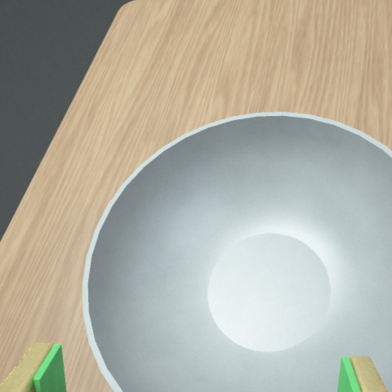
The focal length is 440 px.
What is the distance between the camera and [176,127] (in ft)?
1.157

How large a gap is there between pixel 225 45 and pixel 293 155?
0.534 feet

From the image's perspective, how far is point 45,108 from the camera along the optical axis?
40.8cm

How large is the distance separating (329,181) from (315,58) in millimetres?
138

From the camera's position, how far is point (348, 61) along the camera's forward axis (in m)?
0.344

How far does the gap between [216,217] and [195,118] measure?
101 mm

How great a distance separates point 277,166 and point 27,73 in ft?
0.941

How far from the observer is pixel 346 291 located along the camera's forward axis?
0.806ft

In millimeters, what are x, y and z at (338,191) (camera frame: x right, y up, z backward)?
(86, 3, -262)

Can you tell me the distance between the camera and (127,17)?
449 mm

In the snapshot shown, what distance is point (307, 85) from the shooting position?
0.342 m

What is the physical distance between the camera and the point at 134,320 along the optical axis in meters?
0.246

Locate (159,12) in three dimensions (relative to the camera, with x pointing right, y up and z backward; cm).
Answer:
(-3.5, 18.0, -44.0)

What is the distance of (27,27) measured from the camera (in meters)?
0.486
